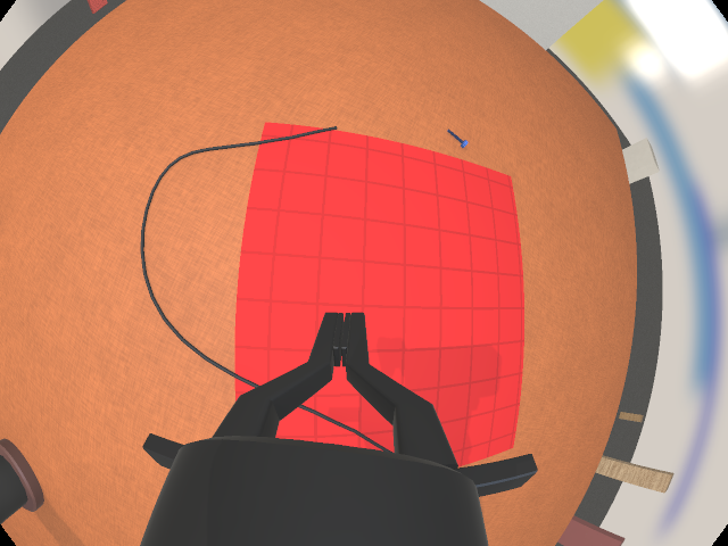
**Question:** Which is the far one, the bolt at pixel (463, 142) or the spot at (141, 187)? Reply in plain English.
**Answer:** The bolt at pixel (463, 142) is farther.

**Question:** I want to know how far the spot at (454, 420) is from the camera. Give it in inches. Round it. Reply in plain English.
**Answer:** The spot at (454, 420) sits about 8 inches away.

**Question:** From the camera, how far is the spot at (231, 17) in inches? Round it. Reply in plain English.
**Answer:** Approximately 8 inches.

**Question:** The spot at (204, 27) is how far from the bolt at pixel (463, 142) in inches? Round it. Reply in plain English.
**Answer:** Looks like 14 inches.

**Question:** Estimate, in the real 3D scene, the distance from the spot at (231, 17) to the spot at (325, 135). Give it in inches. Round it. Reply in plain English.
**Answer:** The distance is about 10 inches.

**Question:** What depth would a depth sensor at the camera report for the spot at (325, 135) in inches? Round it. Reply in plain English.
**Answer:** Roughly 9 inches.

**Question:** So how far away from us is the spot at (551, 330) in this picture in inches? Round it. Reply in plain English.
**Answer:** About 10 inches.

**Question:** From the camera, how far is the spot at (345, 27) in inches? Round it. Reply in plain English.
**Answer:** The camera is 10 inches from the spot at (345, 27).

